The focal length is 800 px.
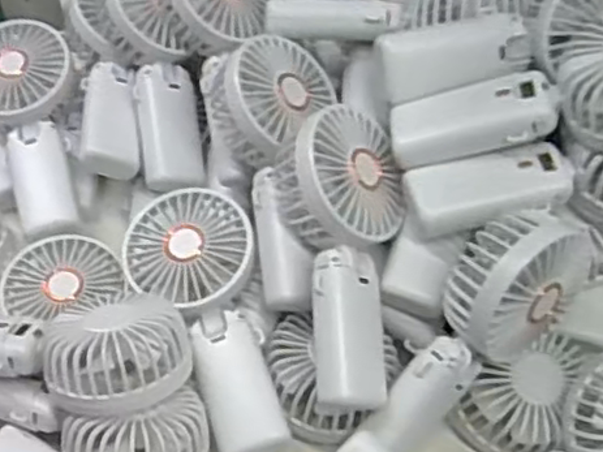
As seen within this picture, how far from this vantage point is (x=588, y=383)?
483 millimetres

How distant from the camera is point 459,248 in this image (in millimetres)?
504

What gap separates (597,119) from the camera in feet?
1.55

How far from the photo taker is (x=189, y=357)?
0.47 m

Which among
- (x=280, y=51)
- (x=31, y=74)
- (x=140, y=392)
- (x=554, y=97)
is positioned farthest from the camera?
(x=31, y=74)

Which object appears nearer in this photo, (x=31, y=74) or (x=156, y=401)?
(x=156, y=401)

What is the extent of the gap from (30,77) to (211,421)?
30.9cm

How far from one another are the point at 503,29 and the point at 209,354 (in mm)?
273

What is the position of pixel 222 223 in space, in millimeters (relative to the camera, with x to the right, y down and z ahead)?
(-56, -2, 557)

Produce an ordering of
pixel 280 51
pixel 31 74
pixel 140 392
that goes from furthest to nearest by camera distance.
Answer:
pixel 31 74
pixel 280 51
pixel 140 392

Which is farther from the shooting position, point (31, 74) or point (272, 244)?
point (31, 74)

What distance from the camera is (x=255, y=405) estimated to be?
47.6 centimetres

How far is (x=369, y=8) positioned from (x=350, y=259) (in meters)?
0.19

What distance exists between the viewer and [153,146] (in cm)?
59.0

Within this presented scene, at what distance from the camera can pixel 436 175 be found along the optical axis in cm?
50.2

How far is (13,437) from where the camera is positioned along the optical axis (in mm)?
482

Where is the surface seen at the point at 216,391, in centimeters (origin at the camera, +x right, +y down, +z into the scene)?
(-5.2, 10.1, 48.2)

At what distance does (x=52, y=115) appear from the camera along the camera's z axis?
63.5 cm

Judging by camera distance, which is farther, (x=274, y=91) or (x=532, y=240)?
(x=274, y=91)

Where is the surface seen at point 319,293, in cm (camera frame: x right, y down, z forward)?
(1.0, 4.0, 47.3)

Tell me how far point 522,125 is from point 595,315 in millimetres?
148

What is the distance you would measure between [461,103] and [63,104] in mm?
316

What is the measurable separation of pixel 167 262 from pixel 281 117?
4.77 inches
